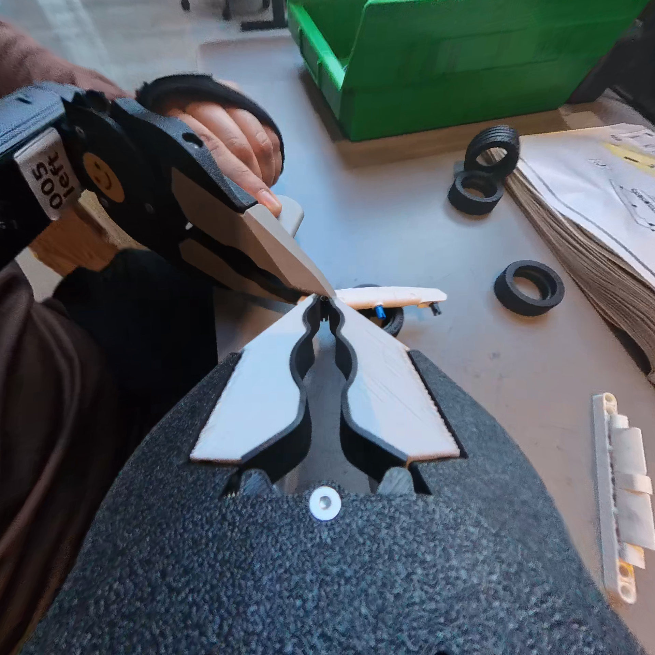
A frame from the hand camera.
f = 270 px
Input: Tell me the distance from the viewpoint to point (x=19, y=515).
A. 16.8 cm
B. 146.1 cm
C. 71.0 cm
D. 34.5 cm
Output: A. 16.8 cm
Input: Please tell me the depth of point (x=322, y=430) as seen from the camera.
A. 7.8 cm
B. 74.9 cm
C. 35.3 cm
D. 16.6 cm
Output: D. 16.6 cm
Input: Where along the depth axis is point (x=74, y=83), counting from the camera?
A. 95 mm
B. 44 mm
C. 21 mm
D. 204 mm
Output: D. 204 mm
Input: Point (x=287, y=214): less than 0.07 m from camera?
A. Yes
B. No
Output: B. No
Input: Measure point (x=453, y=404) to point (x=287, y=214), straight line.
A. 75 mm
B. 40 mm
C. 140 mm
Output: C. 140 mm
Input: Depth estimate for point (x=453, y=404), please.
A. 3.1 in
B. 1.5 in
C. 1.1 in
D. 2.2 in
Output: A. 3.1 in
